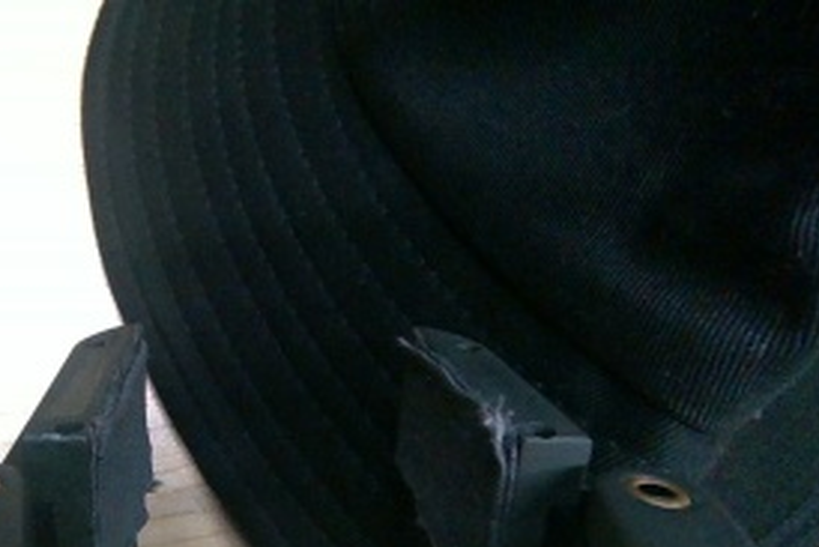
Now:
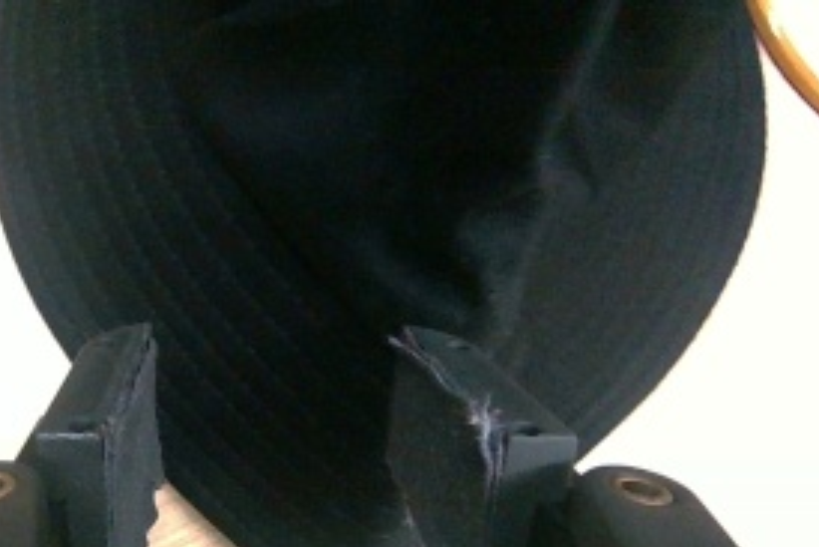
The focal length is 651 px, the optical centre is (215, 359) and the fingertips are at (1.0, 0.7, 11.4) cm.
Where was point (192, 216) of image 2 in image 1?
[331, 205]
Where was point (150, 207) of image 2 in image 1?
[278, 190]
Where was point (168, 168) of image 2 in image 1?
[310, 148]
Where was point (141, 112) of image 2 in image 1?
[285, 85]
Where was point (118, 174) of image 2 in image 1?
[243, 150]
